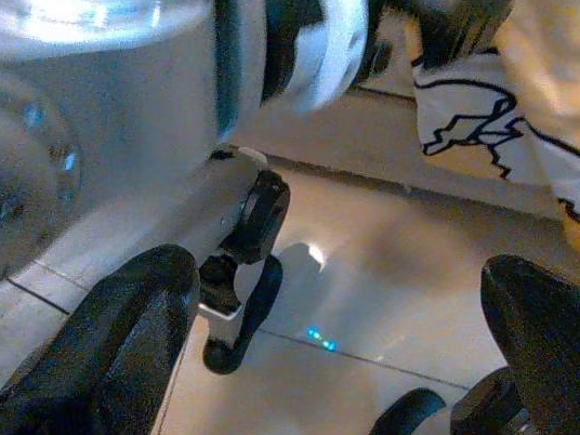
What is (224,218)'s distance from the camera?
353 millimetres

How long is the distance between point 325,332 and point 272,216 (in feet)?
0.982

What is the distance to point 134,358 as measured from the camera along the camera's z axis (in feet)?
0.231

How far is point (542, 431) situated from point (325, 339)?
22.55 inches

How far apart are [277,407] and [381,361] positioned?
0.527ft

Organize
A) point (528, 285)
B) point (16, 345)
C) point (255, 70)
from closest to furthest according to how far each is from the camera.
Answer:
point (528, 285) → point (255, 70) → point (16, 345)

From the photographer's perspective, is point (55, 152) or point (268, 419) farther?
point (268, 419)

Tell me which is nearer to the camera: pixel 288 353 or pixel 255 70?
pixel 255 70

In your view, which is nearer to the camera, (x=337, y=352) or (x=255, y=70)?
(x=255, y=70)

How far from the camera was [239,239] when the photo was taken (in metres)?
0.389

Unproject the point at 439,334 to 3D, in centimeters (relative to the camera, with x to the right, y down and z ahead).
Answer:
(21.6, 16.9, 62.1)

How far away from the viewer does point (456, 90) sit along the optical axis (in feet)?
1.127

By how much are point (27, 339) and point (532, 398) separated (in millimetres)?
196

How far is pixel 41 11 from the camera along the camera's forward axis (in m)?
0.086

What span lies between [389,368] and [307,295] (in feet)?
0.509

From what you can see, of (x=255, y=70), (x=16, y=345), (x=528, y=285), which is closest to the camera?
(x=528, y=285)

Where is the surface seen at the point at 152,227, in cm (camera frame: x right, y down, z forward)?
(-8.2, 0.6, 26.7)

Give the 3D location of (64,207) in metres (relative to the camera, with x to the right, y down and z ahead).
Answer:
(-0.052, -0.002, 0.104)

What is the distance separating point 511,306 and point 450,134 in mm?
338

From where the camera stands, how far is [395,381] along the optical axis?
2.007 ft

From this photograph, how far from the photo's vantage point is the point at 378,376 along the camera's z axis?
24.27 inches

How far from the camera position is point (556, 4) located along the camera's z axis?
22.7 centimetres

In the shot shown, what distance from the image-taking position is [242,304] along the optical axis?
0.478 m
